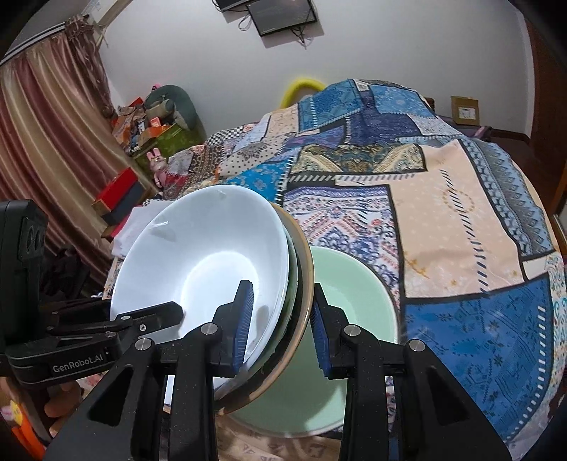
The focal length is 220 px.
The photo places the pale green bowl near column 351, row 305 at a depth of 0.189 m.
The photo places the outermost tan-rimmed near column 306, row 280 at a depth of 0.103 m.
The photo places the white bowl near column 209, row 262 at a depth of 0.173 m.
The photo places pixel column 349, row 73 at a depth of 1.138 m.
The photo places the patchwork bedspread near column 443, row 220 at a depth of 0.218 m.
